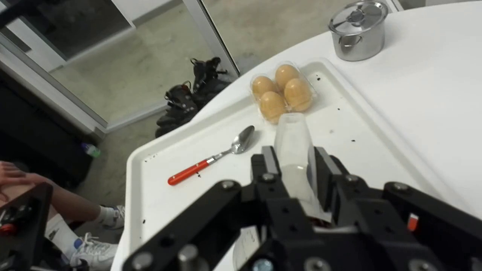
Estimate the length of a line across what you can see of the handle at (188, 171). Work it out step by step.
Real size ≈ 8.3 cm
Endpoints: (168, 183), (207, 162)
Size in the image = √((207 − 168)² + (183 − 162)²) = 44 px
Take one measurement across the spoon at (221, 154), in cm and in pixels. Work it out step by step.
Real size ≈ 16.9 cm
Endpoints: (176, 184), (252, 134)
Size in the image = √((252 − 176)² + (184 − 134)²) = 91 px
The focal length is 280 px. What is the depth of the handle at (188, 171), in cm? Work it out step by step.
Depth = focal length × real size / size in the image = 280 × 8.3 / 44 = 52.8 cm
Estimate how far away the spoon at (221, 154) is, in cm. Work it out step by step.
Depth = focal length × real size / size in the image = 280 × 16.9 / 91 = 52.0 cm
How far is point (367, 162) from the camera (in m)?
0.391
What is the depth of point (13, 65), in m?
2.144
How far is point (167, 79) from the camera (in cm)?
240.7
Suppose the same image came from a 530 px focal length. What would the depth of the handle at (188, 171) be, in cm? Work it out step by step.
Depth = focal length × real size / size in the image = 530 × 8.3 / 44 = 100.0 cm
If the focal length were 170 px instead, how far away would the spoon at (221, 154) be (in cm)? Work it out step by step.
Depth = focal length × real size / size in the image = 170 × 16.9 / 91 = 31.6 cm
